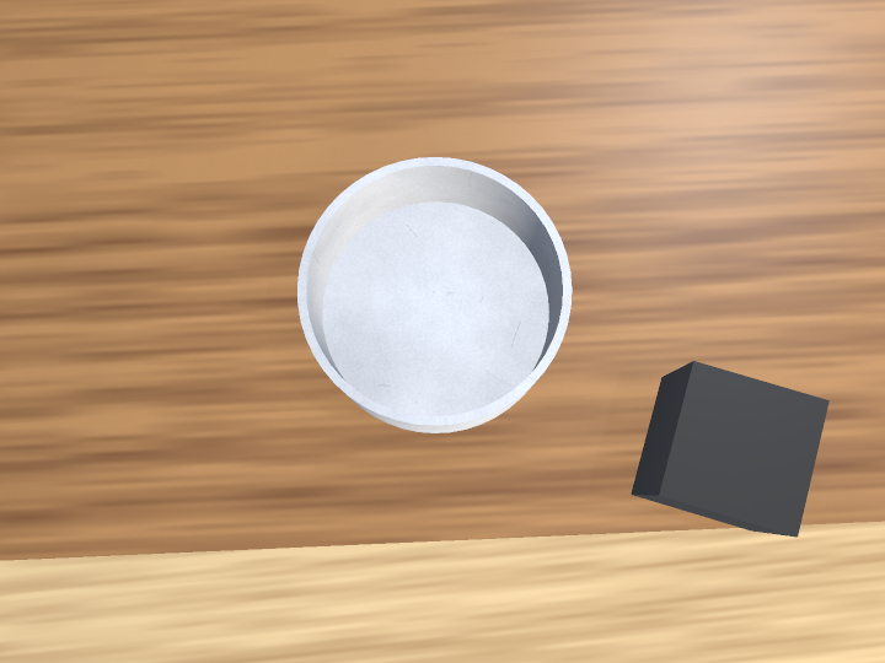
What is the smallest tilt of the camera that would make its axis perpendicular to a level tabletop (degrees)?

10

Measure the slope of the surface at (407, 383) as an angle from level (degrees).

0

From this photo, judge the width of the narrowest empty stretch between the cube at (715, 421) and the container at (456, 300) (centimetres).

4.1

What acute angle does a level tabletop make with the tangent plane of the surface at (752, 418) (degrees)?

0

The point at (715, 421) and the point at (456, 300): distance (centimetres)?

9.9

